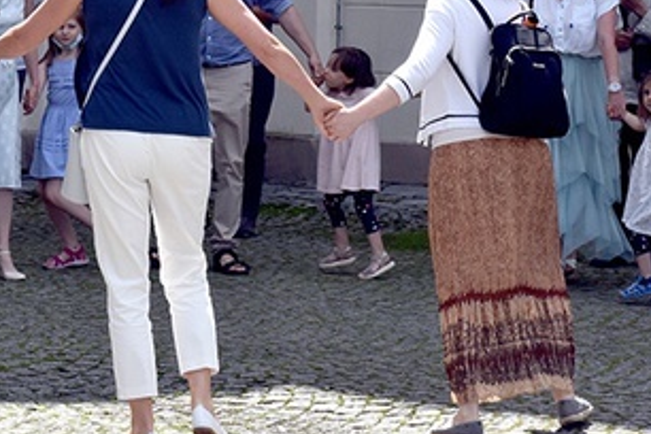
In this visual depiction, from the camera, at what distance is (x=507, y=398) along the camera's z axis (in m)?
7.87

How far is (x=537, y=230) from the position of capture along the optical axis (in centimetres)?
770

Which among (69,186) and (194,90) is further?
(69,186)

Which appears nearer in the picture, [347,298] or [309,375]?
[309,375]

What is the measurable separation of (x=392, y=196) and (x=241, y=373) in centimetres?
610

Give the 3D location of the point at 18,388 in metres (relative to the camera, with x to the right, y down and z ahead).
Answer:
(-1.03, 0.58, 8.33)

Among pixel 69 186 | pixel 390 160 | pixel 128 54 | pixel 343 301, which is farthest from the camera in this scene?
pixel 390 160

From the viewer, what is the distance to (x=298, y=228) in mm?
13669

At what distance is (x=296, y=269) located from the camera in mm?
11921

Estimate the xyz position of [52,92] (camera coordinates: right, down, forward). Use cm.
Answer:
(-130, -59, 1176)

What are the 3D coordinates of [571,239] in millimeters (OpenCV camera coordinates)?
(1101, 98, 11263)

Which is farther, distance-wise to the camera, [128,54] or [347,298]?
[347,298]

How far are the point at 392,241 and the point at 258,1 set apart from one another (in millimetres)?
1934

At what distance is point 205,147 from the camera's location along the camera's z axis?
726cm

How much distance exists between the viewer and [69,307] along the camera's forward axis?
10.3 m

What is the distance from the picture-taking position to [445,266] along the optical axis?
7.69m

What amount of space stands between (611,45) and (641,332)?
1.67 meters

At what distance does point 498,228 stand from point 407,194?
23.6 feet

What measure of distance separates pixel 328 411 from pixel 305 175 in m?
7.73

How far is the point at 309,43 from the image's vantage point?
11.8 metres

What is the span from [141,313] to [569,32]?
443 cm

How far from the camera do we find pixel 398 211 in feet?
46.5

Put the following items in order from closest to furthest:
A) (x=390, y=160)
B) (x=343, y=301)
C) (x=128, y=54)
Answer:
1. (x=128, y=54)
2. (x=343, y=301)
3. (x=390, y=160)
